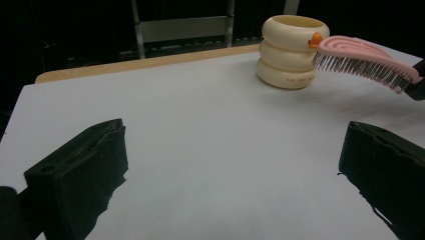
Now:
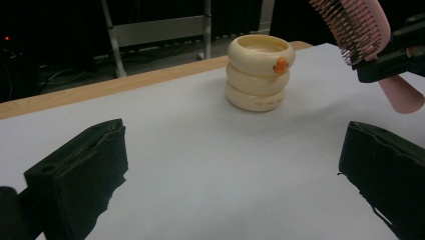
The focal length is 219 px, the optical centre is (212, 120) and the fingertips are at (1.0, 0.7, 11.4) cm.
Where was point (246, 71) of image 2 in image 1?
[280, 46]
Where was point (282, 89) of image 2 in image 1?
[313, 68]
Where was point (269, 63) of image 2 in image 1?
[304, 38]
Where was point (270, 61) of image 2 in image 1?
[305, 36]
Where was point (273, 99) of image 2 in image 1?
[304, 76]
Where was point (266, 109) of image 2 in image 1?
[296, 87]
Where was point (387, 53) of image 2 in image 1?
out of view
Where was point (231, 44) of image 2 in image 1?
[266, 21]
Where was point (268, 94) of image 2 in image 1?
[300, 71]
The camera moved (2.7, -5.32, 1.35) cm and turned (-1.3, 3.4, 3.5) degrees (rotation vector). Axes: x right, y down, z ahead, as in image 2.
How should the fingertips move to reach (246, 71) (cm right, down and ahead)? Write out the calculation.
Same point in image 1: (280, 46)
Lens distortion: small
Without the rotation = (280, 46) rotated by (1.3, -3.4, -3.5) degrees = (262, 38)
Parallax in y = 38 − 71 = -33 px
Pixels from centre = 38 − 120 = -82 px
Depth = (focal length × move down − pixels from centre × move ahead) ÷ parallax = (219 × (-5.32) − (-82) × 1.35) ÷ (-33) = (-1165.08 − (-110.7)) ÷ (-33) = -1054.38 ÷ (-33) = 32.0 cm
Right of the camera = (x − centre x) × depth ÷ focal length = (246 − 212) × 32.0 ÷ 219 = 5.0 cm
Down from the camera = (y − centre y) × depth ÷ focal length = (71 − 120) × 32.0 ÷ 219 = -7.2 cm
Offset = (right, down, depth) − fingertips = (5.0, -7.2, 32.0) − (1.0, 0.7, 11.4) = (4.0, -7.9, 20.6) cm
Between the fingers? no
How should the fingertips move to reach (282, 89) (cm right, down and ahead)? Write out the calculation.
Same point in image 1: (313, 68)
Lens distortion: small
Without the rotation = (313, 68) rotated by (1.3, -3.4, -3.5) degrees = (295, 58)
Parallax in y = 58 − 89 = -31 px
Pixels from centre = 58 − 120 = -62 px
Depth = (focal length × move down − pixels from centre × move ahead) ÷ parallax = (219 × (-5.32) − (-62) × 1.35) ÷ (-31) = (-1165.08 − (-83.7)) ÷ (-31) = -1081.38 ÷ (-31) = 34.9 cm
Right of the camera = (x − centre x) × depth ÷ focal length = (282 − 212) × 34.9 ÷ 219 = 11.2 cm
Down from the camera = (y − centre y) × depth ÷ focal length = (89 − 120) × 34.9 ÷ 219 = -4.9 cm
Offset = (right, down, depth) − fingertips = (11.2, -4.9, 34.9) − (1.0, 0.7, 11.4) = (10.2, -5.6, 23.5) cm
Between the fingers? no
